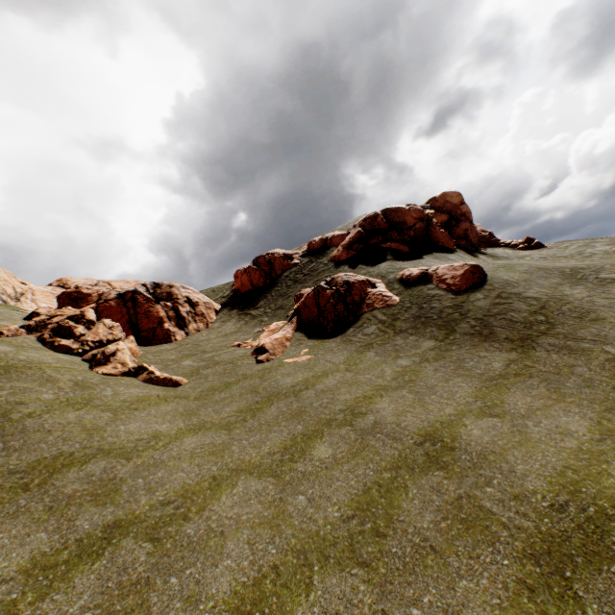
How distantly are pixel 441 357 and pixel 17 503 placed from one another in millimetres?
14711

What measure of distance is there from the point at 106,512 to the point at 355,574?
19.7 ft

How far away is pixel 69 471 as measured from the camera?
862 cm

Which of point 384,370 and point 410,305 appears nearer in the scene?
point 384,370

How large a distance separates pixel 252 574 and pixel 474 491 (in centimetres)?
501

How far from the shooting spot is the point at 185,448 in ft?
32.0

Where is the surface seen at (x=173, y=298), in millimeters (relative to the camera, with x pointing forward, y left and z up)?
(26672, 11627, 792)

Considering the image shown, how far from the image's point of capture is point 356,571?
5.84 meters

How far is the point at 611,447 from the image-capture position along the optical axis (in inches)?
297

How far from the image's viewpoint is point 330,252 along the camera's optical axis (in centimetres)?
3011

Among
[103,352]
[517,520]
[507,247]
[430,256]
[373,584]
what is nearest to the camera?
[373,584]

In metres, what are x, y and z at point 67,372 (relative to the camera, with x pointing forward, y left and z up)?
(13.69, 10.67, -2.89)

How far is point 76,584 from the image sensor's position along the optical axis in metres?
5.95

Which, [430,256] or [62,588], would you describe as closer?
[62,588]

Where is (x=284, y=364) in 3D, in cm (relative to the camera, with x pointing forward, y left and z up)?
(1644, 121, -306)

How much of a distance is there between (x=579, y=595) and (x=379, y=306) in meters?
15.2

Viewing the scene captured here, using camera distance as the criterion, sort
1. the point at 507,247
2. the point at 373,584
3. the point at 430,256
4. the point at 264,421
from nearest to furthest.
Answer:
the point at 373,584, the point at 264,421, the point at 430,256, the point at 507,247

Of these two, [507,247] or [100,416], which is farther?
[507,247]

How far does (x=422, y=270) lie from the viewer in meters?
20.2

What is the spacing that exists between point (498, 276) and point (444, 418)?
1200 cm

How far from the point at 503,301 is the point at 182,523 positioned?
53.9 ft

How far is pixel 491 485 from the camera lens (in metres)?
6.93

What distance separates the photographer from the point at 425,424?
937cm
